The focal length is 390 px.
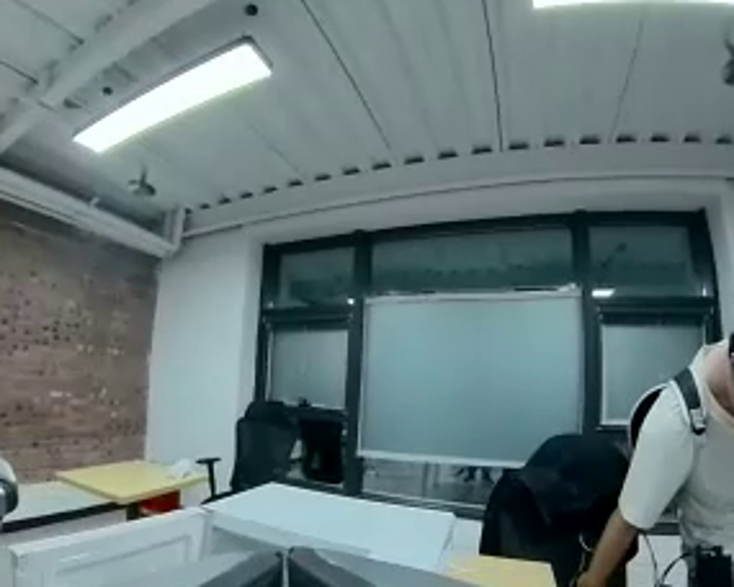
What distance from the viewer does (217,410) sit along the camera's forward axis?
10.239 feet

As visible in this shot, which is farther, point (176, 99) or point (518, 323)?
point (518, 323)

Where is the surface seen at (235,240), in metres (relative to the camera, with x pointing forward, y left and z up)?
(3.493, 1.194, 0.514)

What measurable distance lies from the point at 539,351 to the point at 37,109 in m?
3.61

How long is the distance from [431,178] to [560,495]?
2.30 meters

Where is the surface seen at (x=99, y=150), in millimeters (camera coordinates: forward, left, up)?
(1892, 1478, 884)

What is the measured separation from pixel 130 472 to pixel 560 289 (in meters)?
3.18

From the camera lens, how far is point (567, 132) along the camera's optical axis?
8.272 feet

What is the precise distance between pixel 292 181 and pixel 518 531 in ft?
9.56

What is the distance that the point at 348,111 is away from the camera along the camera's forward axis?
241.9cm

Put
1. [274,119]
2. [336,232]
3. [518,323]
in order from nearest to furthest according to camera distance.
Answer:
1. [274,119]
2. [518,323]
3. [336,232]

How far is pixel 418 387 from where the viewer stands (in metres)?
3.02

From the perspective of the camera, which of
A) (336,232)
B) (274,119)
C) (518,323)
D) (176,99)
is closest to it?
(176,99)

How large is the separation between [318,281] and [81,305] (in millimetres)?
2141

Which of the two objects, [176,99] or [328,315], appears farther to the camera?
[328,315]

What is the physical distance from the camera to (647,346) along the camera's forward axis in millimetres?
2571

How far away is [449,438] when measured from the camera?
286.1 cm

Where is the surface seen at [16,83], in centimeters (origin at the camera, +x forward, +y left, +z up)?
(165.5, 195.4, 136.0)

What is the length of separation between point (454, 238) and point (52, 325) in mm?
3391

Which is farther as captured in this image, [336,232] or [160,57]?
[336,232]

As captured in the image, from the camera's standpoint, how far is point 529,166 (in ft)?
8.88

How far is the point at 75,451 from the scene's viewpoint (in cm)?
256.1

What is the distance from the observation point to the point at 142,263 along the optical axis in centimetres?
352.8
